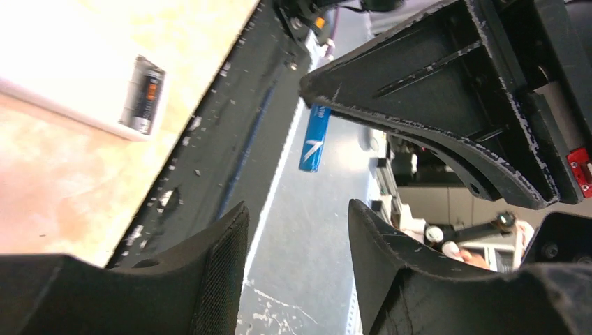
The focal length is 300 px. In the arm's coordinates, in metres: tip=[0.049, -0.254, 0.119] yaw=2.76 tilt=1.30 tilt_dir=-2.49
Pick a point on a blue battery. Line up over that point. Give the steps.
Blue battery: pixel (319, 111)
Where the gripper would land: (153, 204)
Error right in the image ≈ -0.001 m
Error up in the image ≈ 0.047 m
Image right, in the arm's axes = (cos(yaw), sin(yaw)) = (cos(2.76), sin(2.76)) = (-0.928, 0.372)
Image up, in the arm's axes = (-sin(yaw), cos(yaw)) = (-0.372, -0.928)
Move = error right * image right + error up * image up = -0.001 * (-0.928, 0.372) + 0.047 * (-0.372, -0.928) = (-0.017, -0.044) m
Goal = tip + move = (0.049, -0.254) + (-0.017, -0.044) = (0.032, -0.298) m
Distance to move = sqrt((-0.017)^2 + (-0.044)^2) = 0.047 m
Lined up to begin with (within 0.02 m)? 0.047 >= 0.02, so no
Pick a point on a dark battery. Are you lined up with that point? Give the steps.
Dark battery: pixel (146, 101)
Where the gripper would land: (153, 204)
Error right in the image ≈ -0.020 m
Error up in the image ≈ 0.063 m
Image right, in the arm's axes = (cos(yaw), sin(yaw)) = (cos(2.76), sin(2.76)) = (-0.928, 0.372)
Image up, in the arm's axes = (-sin(yaw), cos(yaw)) = (-0.372, -0.928)
Move = error right * image right + error up * image up = -0.020 * (-0.928, 0.372) + 0.063 * (-0.372, -0.928) = (-0.005, -0.066) m
Goal = tip + move = (0.049, -0.254) + (-0.005, -0.066) = (0.044, -0.320) m
Distance to move = sqrt((-0.005)^2 + (-0.066)^2) = 0.066 m
Lined up (within 0.02 m)? 0.066 >= 0.02, so no
